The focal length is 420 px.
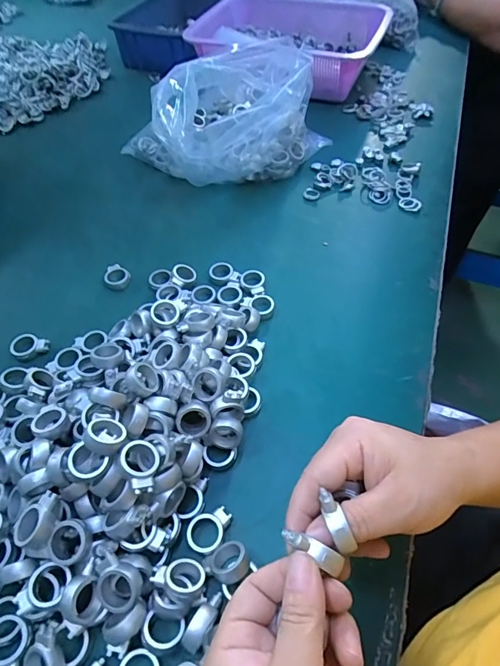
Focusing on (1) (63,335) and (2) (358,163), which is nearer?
(1) (63,335)

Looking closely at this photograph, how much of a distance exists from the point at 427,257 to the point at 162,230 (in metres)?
0.311

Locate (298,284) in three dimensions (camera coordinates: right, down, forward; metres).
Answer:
(0.052, -0.052, 0.450)

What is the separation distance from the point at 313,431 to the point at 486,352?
106.7cm

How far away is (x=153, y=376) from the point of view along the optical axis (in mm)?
325

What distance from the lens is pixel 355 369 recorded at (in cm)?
38.9

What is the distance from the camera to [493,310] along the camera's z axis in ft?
4.110

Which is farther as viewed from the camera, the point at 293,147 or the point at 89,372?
the point at 293,147

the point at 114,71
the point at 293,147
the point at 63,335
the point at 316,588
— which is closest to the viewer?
the point at 316,588

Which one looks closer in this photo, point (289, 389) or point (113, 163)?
point (289, 389)

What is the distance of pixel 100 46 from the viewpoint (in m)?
0.828

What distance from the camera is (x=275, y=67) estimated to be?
1.863ft

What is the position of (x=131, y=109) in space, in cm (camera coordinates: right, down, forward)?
(-20.3, -38.4, 72.2)

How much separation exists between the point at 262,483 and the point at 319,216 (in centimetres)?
33.0

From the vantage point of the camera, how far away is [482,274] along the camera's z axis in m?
1.191

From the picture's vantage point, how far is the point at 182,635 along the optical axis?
0.255m

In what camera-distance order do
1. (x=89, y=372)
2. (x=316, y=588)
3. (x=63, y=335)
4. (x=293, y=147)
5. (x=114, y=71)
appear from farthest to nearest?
(x=114, y=71) > (x=293, y=147) > (x=63, y=335) > (x=89, y=372) > (x=316, y=588)

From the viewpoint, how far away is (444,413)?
0.608 m

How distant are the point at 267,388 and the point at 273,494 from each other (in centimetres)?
9.0

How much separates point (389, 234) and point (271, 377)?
0.797ft

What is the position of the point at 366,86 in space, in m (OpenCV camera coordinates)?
(0.193, -0.410, 0.698)

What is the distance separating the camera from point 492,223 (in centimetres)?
139.8

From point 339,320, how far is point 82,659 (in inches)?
13.01
